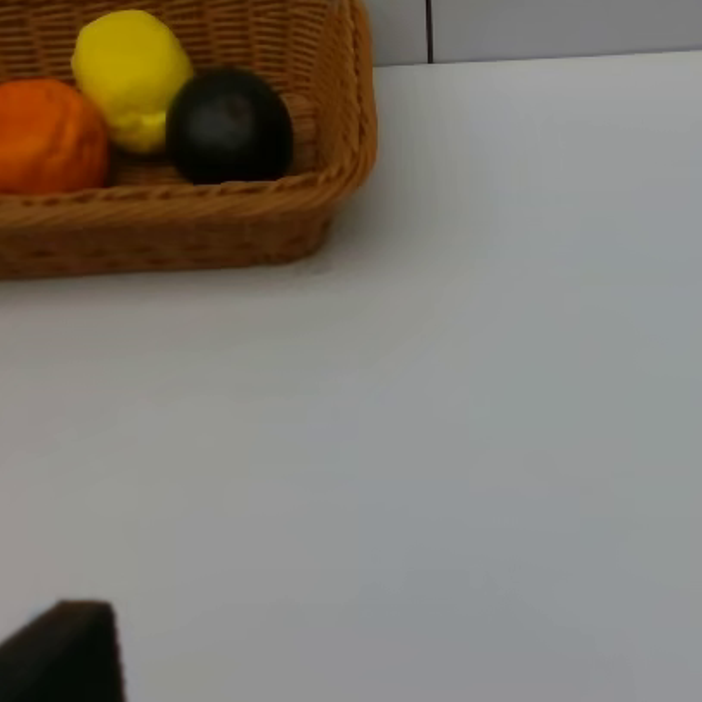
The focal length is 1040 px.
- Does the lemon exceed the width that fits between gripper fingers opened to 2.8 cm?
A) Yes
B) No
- A
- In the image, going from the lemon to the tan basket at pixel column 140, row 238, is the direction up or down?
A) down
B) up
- A
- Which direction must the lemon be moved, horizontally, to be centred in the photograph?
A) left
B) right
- B
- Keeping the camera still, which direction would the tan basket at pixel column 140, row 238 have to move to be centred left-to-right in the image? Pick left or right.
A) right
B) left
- A
